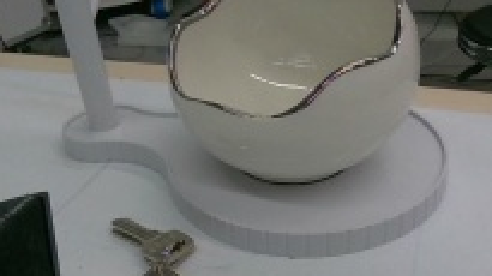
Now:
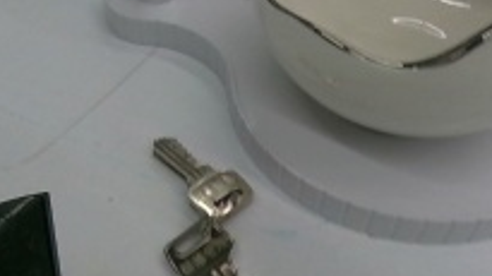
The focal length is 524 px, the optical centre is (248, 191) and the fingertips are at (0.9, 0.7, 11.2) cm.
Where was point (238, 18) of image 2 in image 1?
[171, 130]
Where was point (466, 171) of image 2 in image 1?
[355, 195]
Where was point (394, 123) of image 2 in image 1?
[291, 168]
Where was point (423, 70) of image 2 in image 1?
[291, 116]
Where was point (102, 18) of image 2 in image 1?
[62, 149]
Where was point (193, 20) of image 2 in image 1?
[135, 136]
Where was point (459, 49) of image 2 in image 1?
[309, 96]
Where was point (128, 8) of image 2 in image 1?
[82, 136]
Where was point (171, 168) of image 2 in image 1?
[127, 236]
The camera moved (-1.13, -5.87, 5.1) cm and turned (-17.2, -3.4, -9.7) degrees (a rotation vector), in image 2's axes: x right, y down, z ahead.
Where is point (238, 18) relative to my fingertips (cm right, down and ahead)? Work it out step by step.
In image 1: (171, 130)
Lens distortion: small
Without the rotation = (171, 130) rotated by (17.2, 3.4, 9.7) degrees = (224, -50)
Shift in y = -50 − 18 = -68 px
Pixels from centre = -50 − 191 = -241 px
Depth = (focal length × move down − pixels from centre × move ahead) / shift = (524 × (-5.87) − (-241) × 5.1) / (-68) = (-3075.88 − (-1229.1)) / (-68) = -1846.78 / (-68) = 27.2 cm
Right of the camera = (x − centre x) × depth / focal length = (238 − 248) × 27.2 / 524 = -0.5 cm
Down from the camera = (y − centre y) × depth / focal length = (18 − 191) × 27.2 / 524 = -9.0 cm
Offset = (right, down, depth) − fingertips = (-0.5, -9.0, 27.2) − (0.9, 0.7, 11.2) = (-1.4, -9.7, 16.0) cm
Between the fingers? no
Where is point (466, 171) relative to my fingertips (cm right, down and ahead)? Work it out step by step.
In image 1: (355, 195)
Lens distortion: small
Without the rotation = (355, 195) rotated by (17.2, 3.4, 9.7) degrees = (404, 55)
Shift in y = 55 − 171 = -116 px
Pixels from centre = 55 − 191 = -136 px
Depth = (focal length × move down − pixels from centre × move ahead) / shift = (524 × (-5.87) − (-136) × 5.1) / (-116) = (-3075.88 − (-693.6)) / (-116) = -2382.28 / (-116) = 20.5 cm
Right of the camera = (x − centre x) × depth / focal length = (466 − 248) × 20.5 / 524 = 8.5 cm
Down from the camera = (y − centre y) × depth / focal length = (171 − 191) × 20.5 / 524 = -0.8 cm
Offset = (right, down, depth) − fingertips = (8.5, -0.8, 20.5) − (0.9, 0.7, 11.2) = (7.6, -1.5, 9.3) cm
Between the fingers? no
